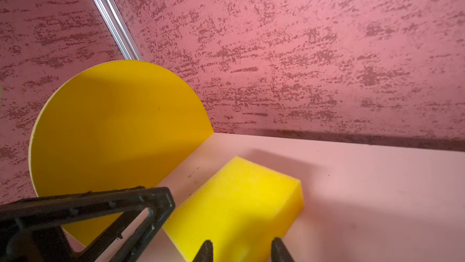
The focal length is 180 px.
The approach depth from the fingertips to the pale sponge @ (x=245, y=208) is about 2.8 centimetres.
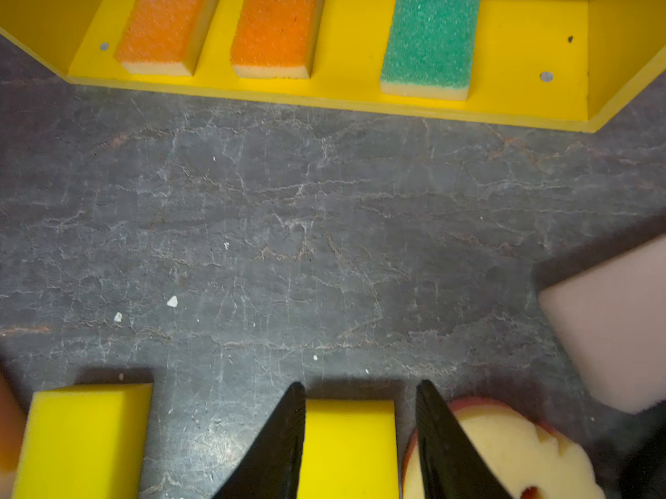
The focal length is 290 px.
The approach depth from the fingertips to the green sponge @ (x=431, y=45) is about 20.0 centimetres.
